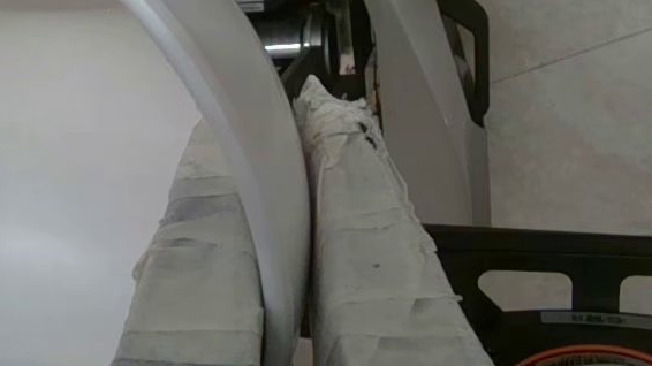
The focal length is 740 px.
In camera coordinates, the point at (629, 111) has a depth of 4.0 feet.
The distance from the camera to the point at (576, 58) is 4.0 feet.
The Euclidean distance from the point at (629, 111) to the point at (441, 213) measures 1.2 feet.
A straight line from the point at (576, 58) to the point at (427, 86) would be 1.1 feet long.
